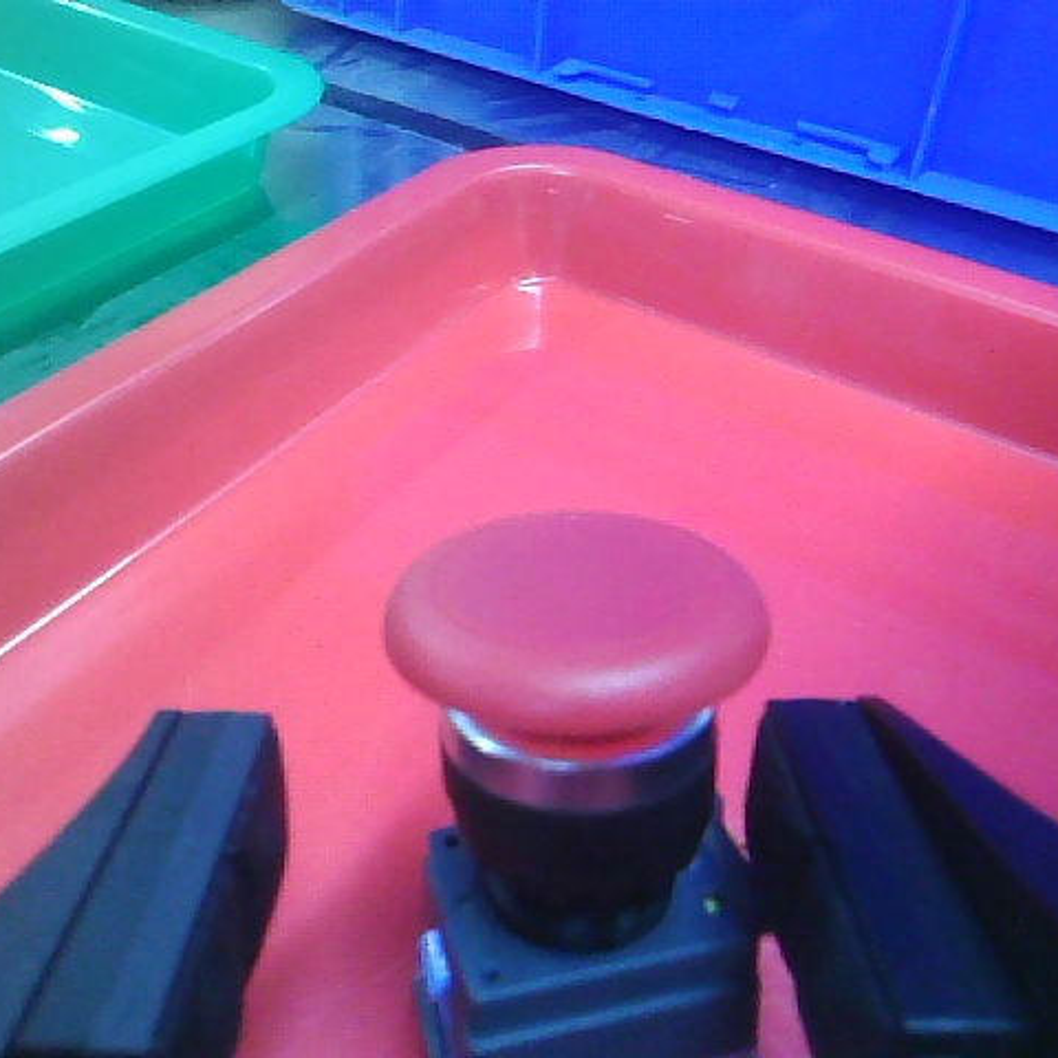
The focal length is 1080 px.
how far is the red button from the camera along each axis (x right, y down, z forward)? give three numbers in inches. (0.2, 0.5, 3.8)
